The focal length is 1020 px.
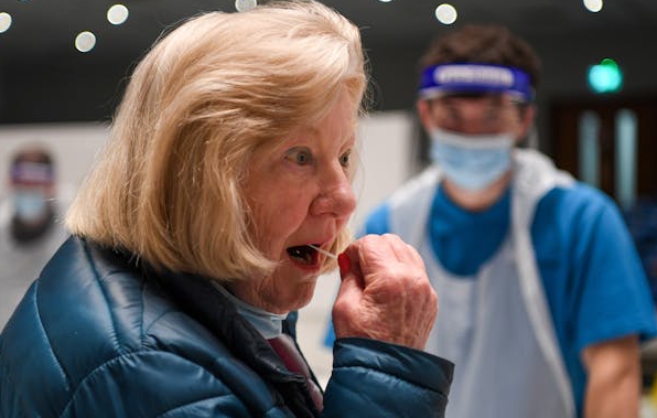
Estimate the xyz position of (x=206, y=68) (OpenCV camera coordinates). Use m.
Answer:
(-0.09, -0.10, 0.73)

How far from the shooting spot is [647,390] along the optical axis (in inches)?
144

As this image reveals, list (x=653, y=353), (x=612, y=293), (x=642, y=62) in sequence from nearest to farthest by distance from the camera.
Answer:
(x=612, y=293) → (x=642, y=62) → (x=653, y=353)

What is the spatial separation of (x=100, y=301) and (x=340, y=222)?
0.71 ft

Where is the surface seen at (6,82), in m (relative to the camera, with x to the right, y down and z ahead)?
(-0.47, -0.19, 1.49)

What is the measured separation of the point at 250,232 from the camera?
767 mm

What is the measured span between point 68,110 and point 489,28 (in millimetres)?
674

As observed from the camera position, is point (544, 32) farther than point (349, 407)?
Yes

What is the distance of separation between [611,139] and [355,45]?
2343 millimetres

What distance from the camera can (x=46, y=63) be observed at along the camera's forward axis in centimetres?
148

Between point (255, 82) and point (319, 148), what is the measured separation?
79 mm

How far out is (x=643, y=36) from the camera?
223 cm

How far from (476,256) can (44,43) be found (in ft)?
2.36

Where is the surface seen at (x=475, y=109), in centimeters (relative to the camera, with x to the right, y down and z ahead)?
(23, -16, 164)

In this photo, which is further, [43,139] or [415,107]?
[415,107]

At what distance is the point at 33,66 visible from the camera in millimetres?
1480

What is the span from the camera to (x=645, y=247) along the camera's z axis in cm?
381

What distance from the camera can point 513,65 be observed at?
158 cm

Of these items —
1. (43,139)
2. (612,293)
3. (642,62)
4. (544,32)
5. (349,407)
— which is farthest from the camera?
(642,62)

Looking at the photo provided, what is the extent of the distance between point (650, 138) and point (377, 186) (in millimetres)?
1386

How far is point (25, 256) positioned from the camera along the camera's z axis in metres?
2.06

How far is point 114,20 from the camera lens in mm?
1425

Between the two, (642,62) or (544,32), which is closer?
(544,32)
